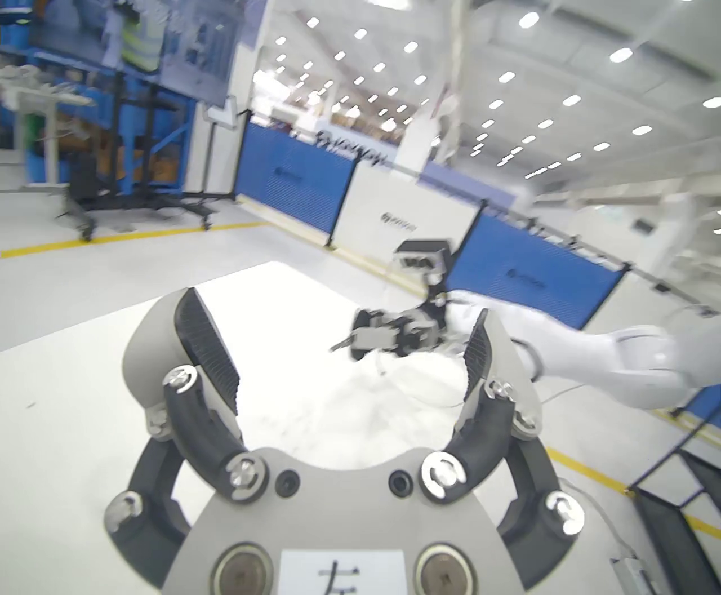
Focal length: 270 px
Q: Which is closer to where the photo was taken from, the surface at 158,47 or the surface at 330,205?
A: the surface at 158,47
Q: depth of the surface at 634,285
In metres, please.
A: 2.69 meters
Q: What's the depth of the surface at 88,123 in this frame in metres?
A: 2.05 meters
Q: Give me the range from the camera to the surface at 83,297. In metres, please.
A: 1.26 meters
